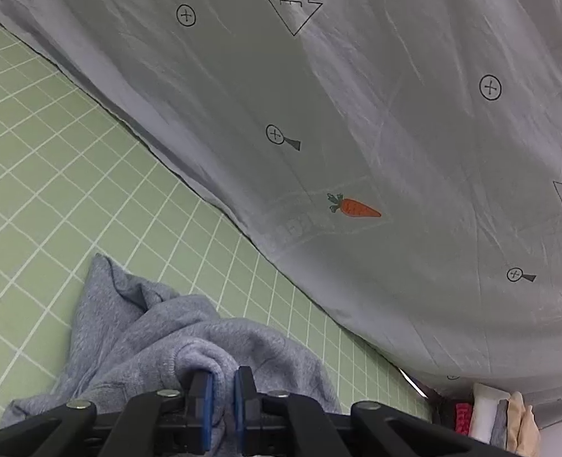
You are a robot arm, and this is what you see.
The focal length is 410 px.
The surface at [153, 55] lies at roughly 49.0 cm from the camera.
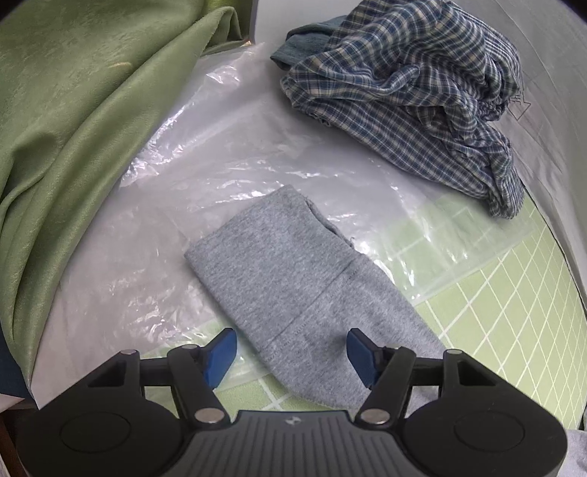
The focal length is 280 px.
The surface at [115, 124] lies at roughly 16.2 cm from the camera.
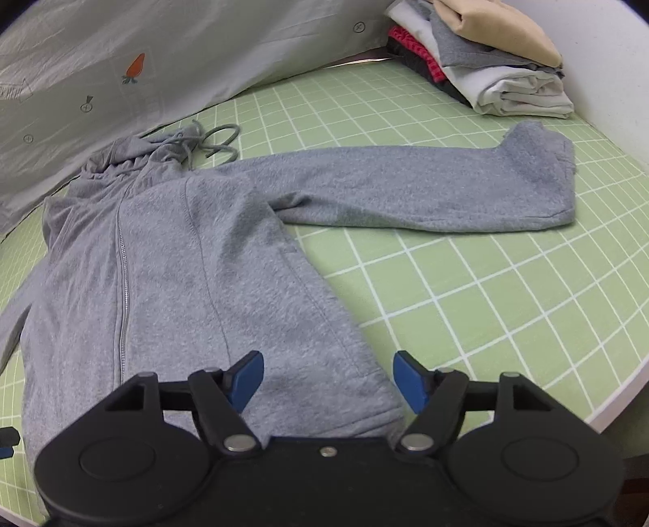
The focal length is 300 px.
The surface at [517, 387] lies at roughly 7.5 cm from the camera.
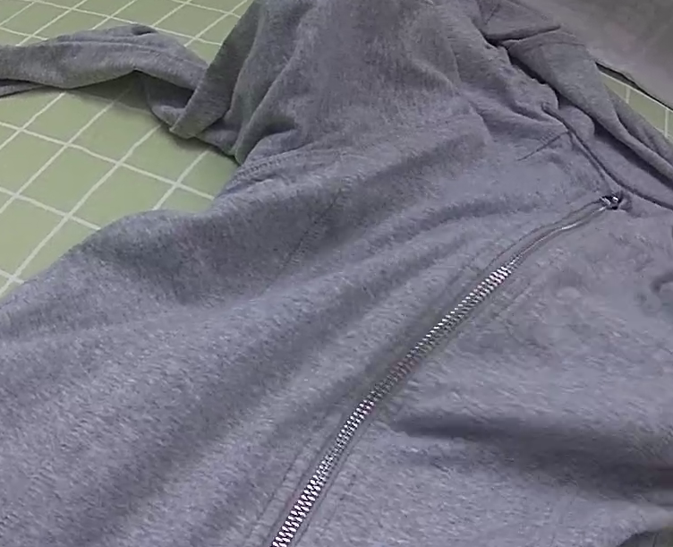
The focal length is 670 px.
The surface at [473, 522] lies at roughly 25.2 cm from the camera.
